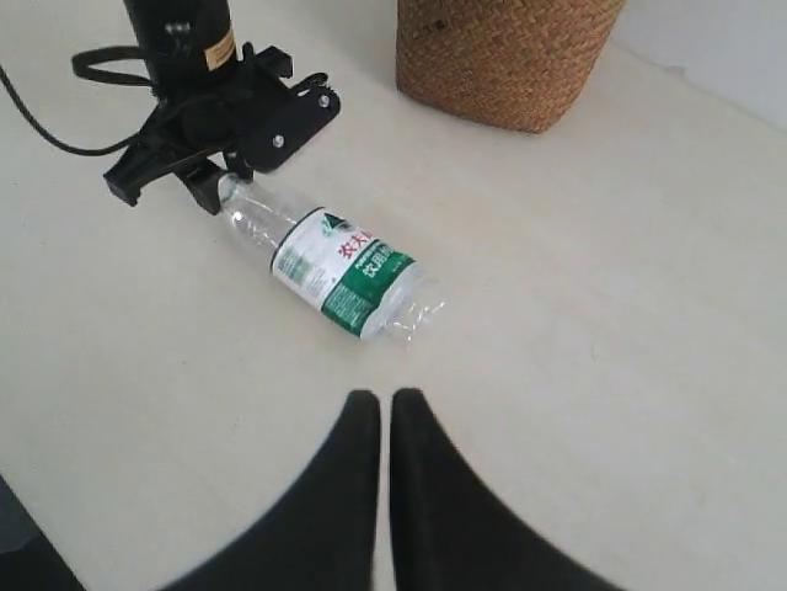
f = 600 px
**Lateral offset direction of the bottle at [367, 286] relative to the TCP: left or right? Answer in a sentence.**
Measured against the claw, the bottle at [367, 286] lies left.

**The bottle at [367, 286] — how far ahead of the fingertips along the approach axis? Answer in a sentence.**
Only counting the approach direction, the bottle at [367, 286] is forward of the fingertip plane by 303mm.

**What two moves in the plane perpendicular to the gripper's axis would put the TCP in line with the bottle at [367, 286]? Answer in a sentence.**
The sideways and vertical offset from the gripper's axis to the bottle at [367, 286] is 13mm to the left and 88mm down.

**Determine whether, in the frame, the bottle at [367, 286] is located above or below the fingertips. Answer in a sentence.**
The bottle at [367, 286] appears above the fingertips in the frame.

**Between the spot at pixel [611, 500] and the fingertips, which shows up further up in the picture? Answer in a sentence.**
The fingertips are further up in the picture.

